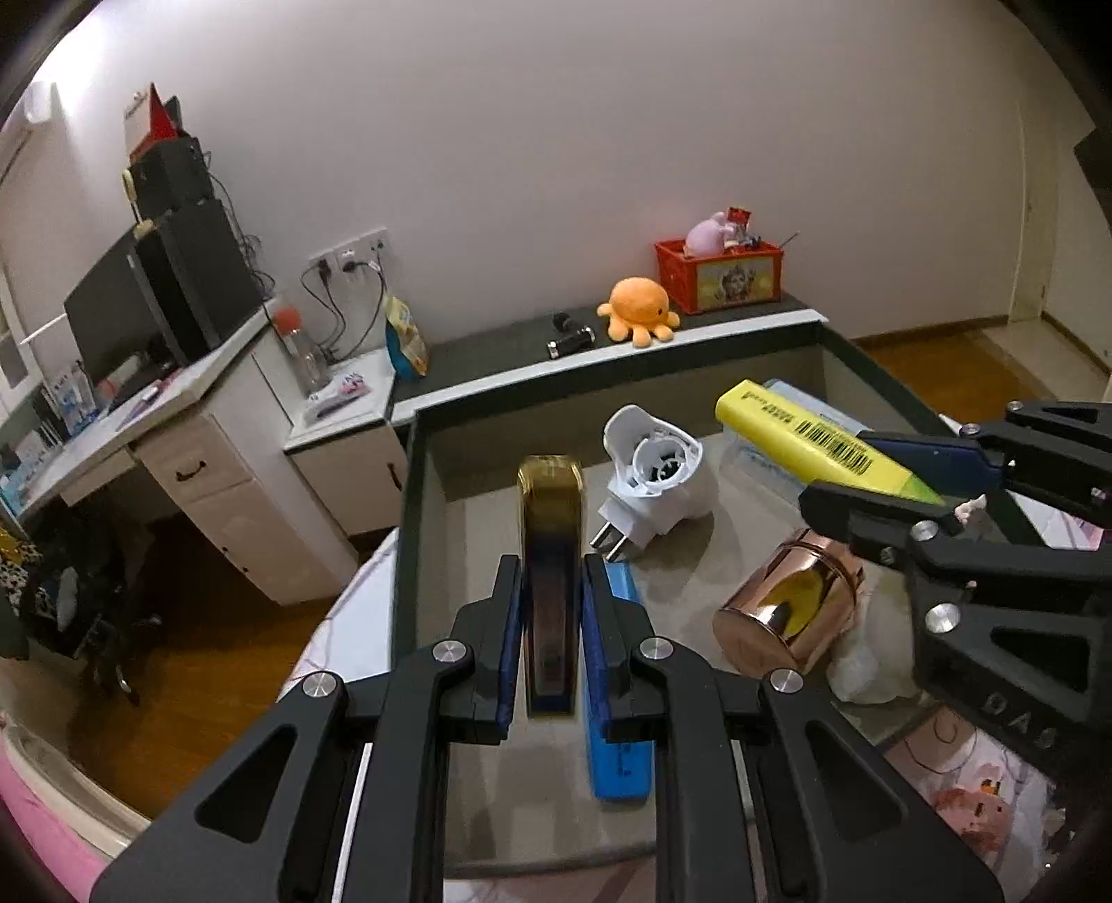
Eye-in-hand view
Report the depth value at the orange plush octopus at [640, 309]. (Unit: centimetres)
In camera coordinates, the orange plush octopus at [640, 309] has a depth of 95.0 cm.
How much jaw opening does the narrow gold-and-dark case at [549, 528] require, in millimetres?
The width of the narrow gold-and-dark case at [549, 528] is 14 mm.
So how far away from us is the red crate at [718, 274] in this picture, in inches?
Relative to the camera, the red crate at [718, 274] sits at a depth of 39.2 in.
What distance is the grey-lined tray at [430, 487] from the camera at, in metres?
The grey-lined tray at [430, 487] sits 0.232 m from the camera.
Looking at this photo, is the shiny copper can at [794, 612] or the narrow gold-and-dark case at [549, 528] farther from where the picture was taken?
Between the narrow gold-and-dark case at [549, 528] and the shiny copper can at [794, 612], the one that lies farther from the camera is the shiny copper can.
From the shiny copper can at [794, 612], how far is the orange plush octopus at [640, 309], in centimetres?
The 3D distance between the shiny copper can at [794, 612] and the orange plush octopus at [640, 309] comes to 93.1 cm.
